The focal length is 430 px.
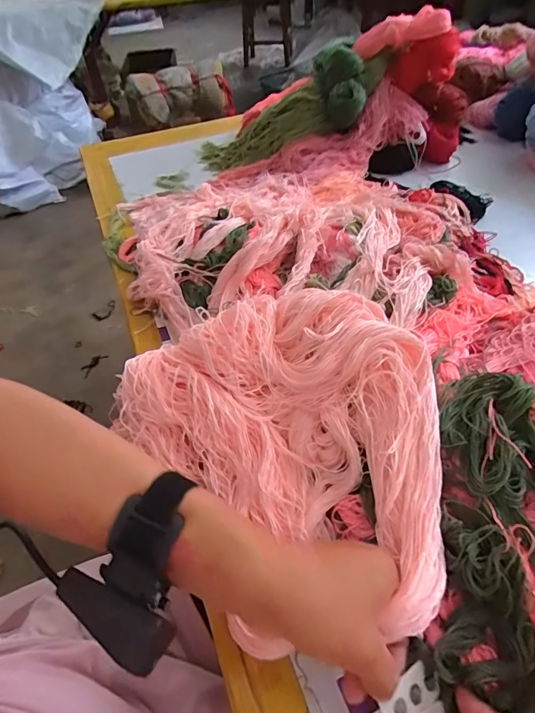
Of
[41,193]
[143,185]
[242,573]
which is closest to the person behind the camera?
[242,573]

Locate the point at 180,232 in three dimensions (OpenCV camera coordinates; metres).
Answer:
(-0.111, -0.158, 0.554)

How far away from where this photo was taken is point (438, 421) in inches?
13.07

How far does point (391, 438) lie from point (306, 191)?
0.474 metres

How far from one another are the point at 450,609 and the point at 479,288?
1.092 feet

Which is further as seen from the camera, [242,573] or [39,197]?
[39,197]

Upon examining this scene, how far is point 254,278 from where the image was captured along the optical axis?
0.487m

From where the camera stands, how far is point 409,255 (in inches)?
17.86

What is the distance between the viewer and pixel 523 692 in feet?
0.830

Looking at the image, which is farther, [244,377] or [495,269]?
[495,269]

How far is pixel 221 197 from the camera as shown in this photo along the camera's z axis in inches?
25.48

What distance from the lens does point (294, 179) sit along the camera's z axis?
0.679m

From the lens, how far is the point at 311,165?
718 millimetres

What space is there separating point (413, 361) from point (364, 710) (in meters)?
0.246

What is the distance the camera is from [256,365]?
1.293ft

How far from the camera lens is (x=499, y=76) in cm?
87.8

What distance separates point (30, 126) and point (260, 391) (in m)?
1.830

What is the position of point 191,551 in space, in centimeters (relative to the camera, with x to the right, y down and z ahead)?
(-4.1, 10.7, 23.7)

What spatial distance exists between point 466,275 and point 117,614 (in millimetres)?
437

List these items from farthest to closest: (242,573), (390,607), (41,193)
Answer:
(41,193) > (390,607) > (242,573)

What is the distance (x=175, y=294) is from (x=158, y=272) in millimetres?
32

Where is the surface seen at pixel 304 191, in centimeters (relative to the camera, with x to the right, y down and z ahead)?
(5.7, -25.7, 67.5)
